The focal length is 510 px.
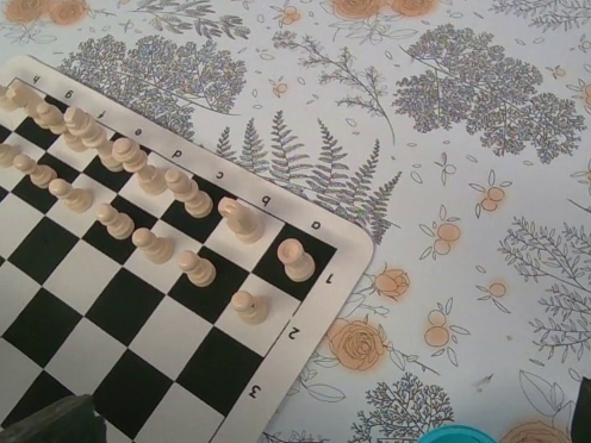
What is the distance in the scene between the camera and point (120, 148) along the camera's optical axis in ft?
1.000

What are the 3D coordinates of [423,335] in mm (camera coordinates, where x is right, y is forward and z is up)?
(70, 270, -61)

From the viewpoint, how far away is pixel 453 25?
35.3cm

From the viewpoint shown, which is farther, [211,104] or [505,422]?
[211,104]

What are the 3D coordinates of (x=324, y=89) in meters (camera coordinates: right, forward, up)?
(0.021, 0.353, 0.090)

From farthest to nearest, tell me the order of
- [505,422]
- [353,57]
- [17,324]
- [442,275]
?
[353,57], [17,324], [442,275], [505,422]

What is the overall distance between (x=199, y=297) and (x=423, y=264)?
0.132 meters

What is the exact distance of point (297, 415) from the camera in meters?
0.267

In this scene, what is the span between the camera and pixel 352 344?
27.6cm

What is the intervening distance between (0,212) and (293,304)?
219 mm

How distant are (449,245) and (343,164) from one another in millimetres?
85

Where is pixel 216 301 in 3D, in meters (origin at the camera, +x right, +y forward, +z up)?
(-0.046, 0.303, -0.047)

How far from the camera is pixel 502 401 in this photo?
9.71 inches

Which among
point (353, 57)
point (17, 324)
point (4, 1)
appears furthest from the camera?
point (4, 1)

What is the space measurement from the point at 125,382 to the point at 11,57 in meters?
0.292

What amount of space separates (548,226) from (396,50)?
16.1 centimetres

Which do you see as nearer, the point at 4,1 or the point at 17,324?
the point at 17,324

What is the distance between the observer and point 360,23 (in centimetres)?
37.2

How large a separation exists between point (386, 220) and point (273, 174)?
0.264ft

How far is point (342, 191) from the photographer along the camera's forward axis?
1.041 ft

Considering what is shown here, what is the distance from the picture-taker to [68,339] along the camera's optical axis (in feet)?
1.028

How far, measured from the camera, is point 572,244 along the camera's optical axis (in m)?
0.272
